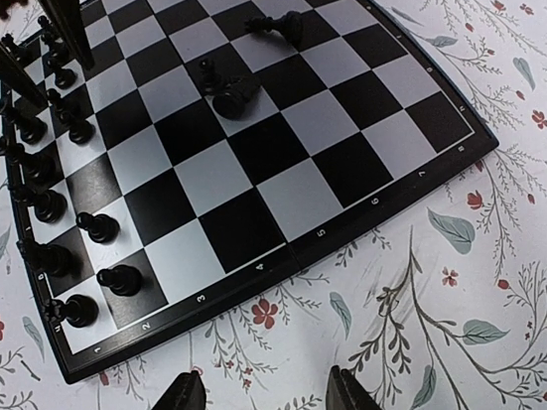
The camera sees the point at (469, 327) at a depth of 15.7 cm.
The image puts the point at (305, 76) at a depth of 18.5 cm.
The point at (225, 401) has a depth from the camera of 15.2 cm.
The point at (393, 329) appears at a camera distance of 15.9 cm.
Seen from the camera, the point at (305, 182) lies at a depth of 16.7 cm.
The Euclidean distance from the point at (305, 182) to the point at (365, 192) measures 3.1 cm.
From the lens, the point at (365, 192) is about 16.4 cm away.
